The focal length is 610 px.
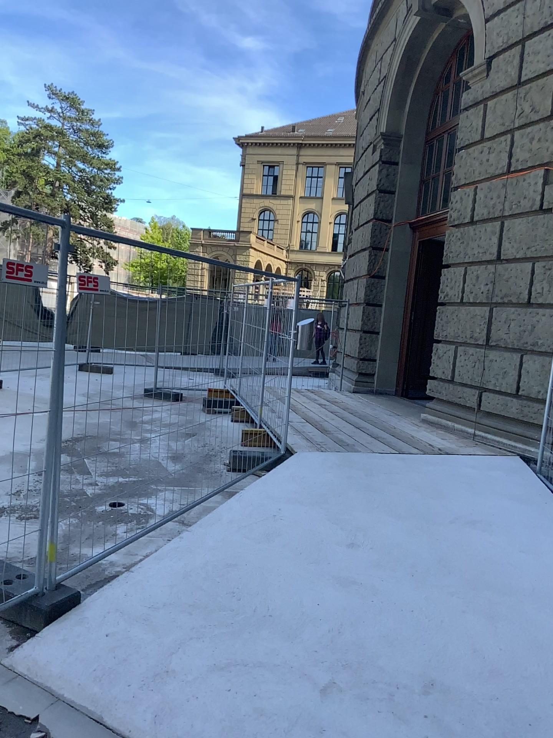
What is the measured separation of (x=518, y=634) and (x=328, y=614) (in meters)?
0.94

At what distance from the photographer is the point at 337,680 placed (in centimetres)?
260

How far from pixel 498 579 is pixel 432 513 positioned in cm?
100

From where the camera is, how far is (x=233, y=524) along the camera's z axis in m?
4.14

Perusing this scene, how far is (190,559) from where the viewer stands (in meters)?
3.58

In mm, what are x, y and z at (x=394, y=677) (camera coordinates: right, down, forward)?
(514, 1364, 2641)

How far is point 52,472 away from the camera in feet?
9.88

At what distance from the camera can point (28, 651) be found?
2.64 metres

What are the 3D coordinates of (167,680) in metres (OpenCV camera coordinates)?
(-0.45, 1.32, 2.54)

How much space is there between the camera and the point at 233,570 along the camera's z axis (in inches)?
137

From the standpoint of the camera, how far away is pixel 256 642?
282cm

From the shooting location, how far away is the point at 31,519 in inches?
165

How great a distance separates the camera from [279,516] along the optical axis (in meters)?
4.34

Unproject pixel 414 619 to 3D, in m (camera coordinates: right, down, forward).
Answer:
(0.70, 1.30, 3.09)
